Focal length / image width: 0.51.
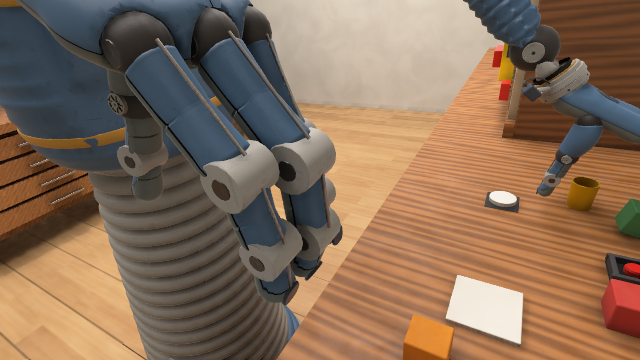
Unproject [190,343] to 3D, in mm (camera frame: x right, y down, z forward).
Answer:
(-346, 436, 886)

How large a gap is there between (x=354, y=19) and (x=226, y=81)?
4.125 m

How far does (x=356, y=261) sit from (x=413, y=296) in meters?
0.126

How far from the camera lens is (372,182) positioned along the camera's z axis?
258.0cm

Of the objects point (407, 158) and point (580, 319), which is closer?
point (580, 319)

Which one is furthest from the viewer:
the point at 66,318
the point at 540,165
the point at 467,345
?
the point at 66,318

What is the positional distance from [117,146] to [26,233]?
2.532m

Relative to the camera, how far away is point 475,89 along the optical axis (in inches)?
62.55

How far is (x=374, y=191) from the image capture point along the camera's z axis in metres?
2.460

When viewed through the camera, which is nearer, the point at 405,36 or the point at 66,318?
the point at 66,318

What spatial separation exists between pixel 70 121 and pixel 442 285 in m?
0.683

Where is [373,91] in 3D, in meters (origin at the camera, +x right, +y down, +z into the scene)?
(0.666, -1.102, 4.134)

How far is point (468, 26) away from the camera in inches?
130.92

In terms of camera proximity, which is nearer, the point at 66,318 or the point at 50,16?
the point at 50,16

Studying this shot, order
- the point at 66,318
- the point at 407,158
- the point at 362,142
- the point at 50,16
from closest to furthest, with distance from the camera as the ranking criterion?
1. the point at 50,16
2. the point at 66,318
3. the point at 407,158
4. the point at 362,142

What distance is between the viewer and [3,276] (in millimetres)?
1988

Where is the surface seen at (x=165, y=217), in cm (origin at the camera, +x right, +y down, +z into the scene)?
(-34.3, 8.3, 73.6)

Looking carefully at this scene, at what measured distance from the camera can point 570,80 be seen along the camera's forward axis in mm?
586

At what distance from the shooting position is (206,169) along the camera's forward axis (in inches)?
5.77

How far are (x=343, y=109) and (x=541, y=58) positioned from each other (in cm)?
377.3

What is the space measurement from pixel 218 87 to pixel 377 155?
2895mm

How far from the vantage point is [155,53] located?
0.140m

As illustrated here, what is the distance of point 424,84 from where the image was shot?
3.793 m
